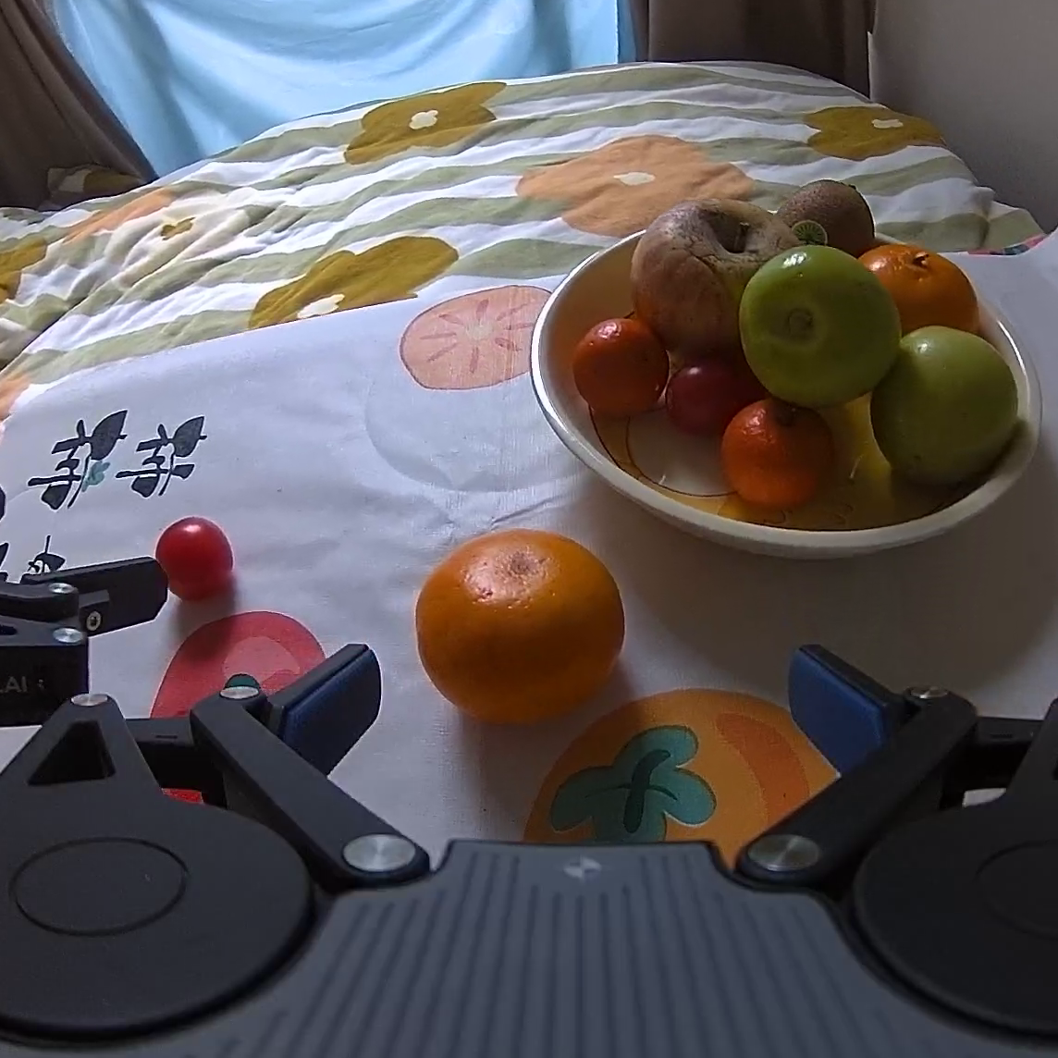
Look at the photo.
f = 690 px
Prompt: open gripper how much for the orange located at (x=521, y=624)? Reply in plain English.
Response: It measures about 5.7 cm.

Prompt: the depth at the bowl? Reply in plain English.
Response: Close to 22.5 cm.

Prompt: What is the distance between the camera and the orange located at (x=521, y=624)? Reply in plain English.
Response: Approximately 17.3 cm.

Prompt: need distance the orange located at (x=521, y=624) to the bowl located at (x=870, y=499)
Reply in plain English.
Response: Somewhere around 13.1 cm.

